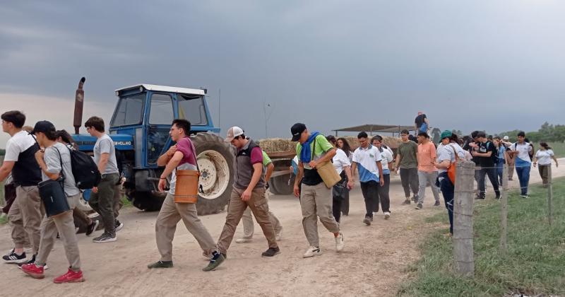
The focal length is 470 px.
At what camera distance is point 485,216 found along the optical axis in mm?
7875

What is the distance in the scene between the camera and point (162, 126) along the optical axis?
9039mm

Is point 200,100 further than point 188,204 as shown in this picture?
Yes

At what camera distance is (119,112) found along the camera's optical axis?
9.45 m

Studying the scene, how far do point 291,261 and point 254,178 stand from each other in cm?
109

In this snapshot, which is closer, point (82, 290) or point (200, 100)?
point (82, 290)

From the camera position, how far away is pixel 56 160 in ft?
15.9

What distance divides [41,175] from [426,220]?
6014 mm

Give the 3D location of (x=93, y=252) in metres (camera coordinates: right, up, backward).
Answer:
(-2.50, -1.38, -6.21)

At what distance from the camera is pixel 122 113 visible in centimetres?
939

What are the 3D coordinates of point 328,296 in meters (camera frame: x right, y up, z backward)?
(0.43, -1.39, -4.42)

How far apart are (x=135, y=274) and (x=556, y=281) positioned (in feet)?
14.3

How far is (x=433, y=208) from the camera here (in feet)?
31.9

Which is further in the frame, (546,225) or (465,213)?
(546,225)

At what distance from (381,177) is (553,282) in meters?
4.04

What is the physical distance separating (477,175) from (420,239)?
17.0 feet

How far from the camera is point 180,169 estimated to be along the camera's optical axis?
5.21 metres

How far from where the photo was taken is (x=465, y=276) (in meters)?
4.57

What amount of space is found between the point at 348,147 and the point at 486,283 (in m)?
4.84

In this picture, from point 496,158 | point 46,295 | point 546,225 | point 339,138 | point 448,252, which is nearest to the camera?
point 46,295

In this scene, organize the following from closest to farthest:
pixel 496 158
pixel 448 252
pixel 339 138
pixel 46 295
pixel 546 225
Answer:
pixel 46 295, pixel 448 252, pixel 546 225, pixel 339 138, pixel 496 158

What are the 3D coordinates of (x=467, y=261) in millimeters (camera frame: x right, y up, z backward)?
(1823, -1114, -4613)

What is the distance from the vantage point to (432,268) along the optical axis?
4906mm
